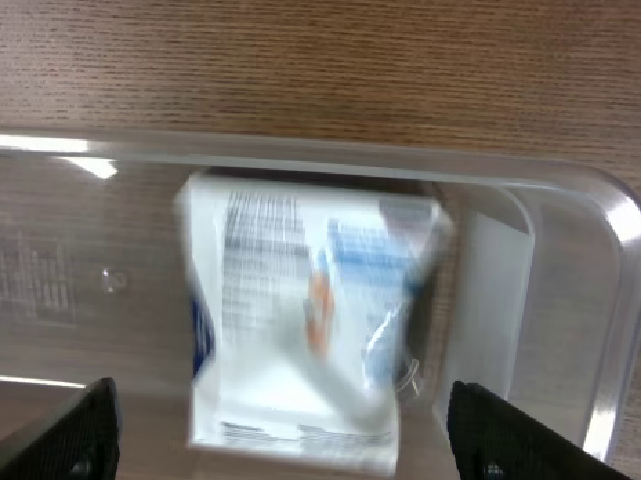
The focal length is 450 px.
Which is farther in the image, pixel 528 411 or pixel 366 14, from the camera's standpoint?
pixel 528 411

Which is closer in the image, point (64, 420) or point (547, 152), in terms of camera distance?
point (64, 420)

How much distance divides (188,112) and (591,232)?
175mm

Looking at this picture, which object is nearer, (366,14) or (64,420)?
(64,420)

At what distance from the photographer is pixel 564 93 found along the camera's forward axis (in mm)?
180

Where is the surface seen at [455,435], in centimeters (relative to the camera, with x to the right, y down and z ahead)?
(2.8, 4.1, 9.5)

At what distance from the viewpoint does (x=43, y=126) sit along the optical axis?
183 millimetres

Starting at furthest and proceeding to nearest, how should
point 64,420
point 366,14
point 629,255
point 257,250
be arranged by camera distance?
point 629,255 → point 366,14 → point 257,250 → point 64,420

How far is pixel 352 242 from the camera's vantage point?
14.1 cm

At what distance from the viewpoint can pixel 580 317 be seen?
0.657 ft

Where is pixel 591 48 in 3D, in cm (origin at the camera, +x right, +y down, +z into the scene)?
(10.4, -7.3, 17.6)

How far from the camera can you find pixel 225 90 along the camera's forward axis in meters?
0.180

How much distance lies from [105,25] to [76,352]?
0.148m

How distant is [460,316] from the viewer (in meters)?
0.201

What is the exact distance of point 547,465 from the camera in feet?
0.211

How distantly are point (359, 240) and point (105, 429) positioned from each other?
86mm

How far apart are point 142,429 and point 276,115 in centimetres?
16.5

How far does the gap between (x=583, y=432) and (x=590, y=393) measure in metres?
0.020

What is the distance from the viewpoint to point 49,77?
17.9cm

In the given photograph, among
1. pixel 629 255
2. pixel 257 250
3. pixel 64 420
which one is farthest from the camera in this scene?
pixel 629 255

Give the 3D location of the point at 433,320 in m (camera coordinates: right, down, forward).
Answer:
(0.049, 0.036, 0.201)

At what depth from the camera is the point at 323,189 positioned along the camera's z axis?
0.140 metres

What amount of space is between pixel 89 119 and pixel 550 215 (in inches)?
7.76
